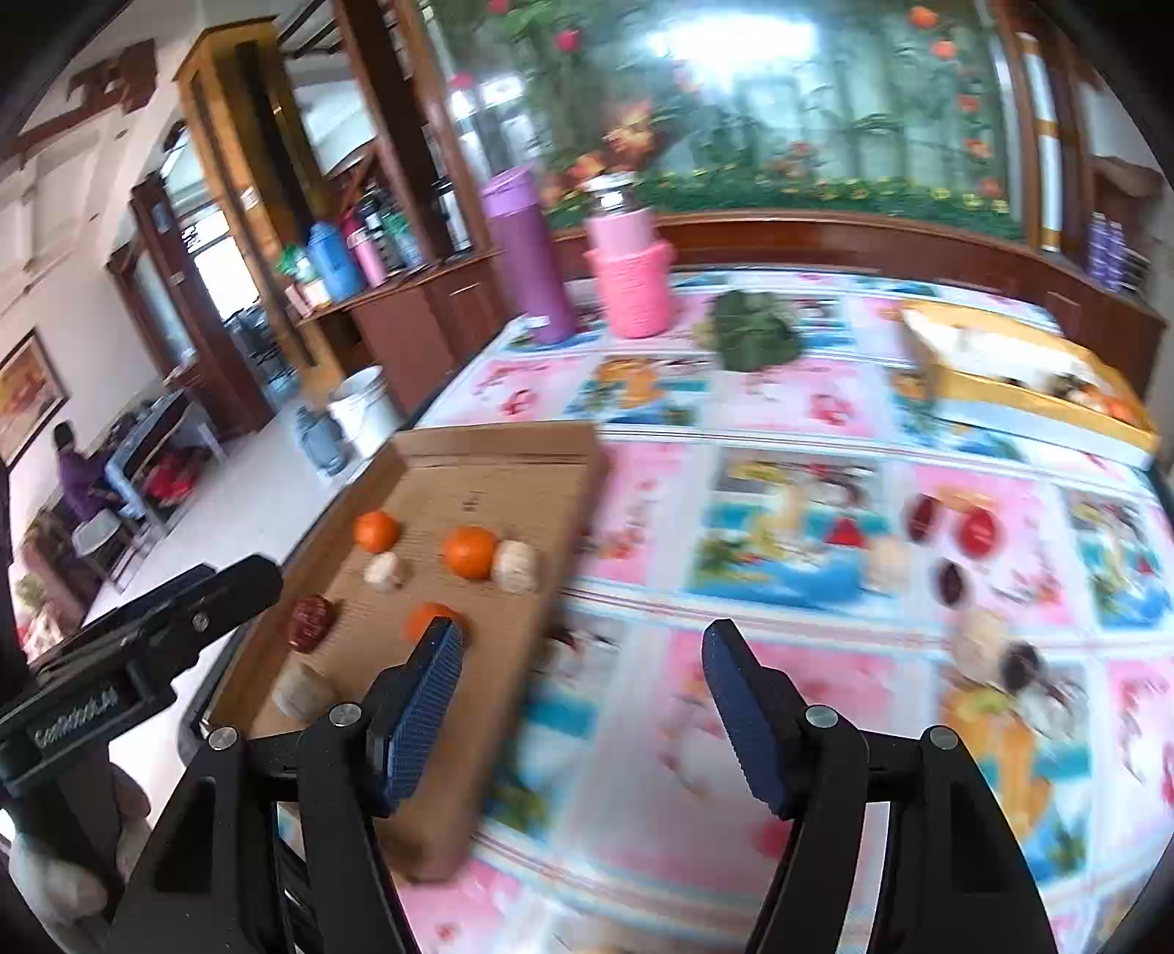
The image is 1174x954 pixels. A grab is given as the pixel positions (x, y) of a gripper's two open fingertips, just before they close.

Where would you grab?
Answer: [[368, 604], [418, 558]]

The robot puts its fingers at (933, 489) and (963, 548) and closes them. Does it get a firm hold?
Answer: No

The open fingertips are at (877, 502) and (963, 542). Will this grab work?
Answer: Yes

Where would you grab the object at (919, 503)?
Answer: [[897, 502], [947, 528]]

